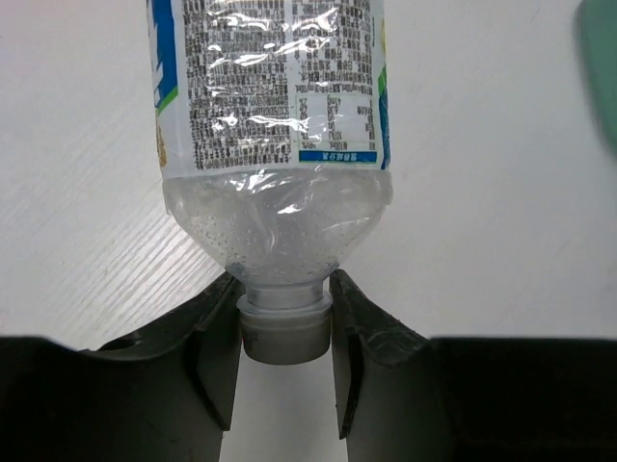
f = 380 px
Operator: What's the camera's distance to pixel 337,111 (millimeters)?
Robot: 102 mm
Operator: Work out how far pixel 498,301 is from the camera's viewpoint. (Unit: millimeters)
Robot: 296 mm
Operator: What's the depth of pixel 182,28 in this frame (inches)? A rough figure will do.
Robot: 4 in
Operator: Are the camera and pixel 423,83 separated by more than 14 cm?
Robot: Yes
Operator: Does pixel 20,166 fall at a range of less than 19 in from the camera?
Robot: Yes
